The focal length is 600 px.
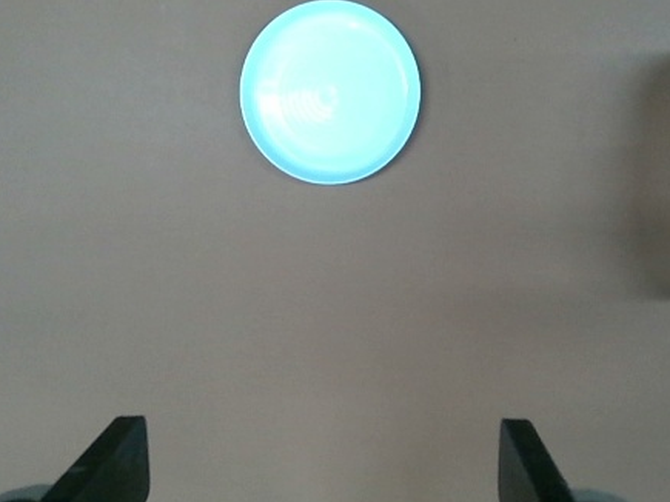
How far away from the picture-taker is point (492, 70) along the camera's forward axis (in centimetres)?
60.1

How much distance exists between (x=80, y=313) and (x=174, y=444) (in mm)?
186

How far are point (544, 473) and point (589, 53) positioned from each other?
0.569 metres

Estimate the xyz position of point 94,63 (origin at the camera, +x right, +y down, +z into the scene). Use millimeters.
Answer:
(-258, -202, 644)

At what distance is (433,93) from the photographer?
611 millimetres

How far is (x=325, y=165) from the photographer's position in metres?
0.628

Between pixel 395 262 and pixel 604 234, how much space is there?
22.3cm

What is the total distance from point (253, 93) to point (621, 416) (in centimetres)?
52.9

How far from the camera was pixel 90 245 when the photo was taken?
2.228ft

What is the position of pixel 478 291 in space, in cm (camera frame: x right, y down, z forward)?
(15.5, 4.4, 64.1)

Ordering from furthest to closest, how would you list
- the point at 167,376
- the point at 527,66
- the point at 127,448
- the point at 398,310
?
the point at 167,376 → the point at 398,310 → the point at 527,66 → the point at 127,448

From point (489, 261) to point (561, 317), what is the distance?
10.0cm

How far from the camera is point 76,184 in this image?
0.668 meters

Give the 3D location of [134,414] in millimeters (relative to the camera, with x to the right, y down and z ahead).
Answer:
(-231, 189, 708)

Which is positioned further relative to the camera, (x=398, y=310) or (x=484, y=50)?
(x=398, y=310)

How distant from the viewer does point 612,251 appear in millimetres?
619

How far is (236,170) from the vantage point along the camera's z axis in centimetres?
64.7

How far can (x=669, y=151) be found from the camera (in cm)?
59.5

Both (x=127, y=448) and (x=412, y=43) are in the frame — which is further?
(x=412, y=43)

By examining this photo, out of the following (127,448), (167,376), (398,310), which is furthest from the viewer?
(167,376)

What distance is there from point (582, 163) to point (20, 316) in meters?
0.648

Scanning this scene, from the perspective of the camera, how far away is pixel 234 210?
0.654 meters

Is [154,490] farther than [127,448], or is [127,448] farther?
[154,490]
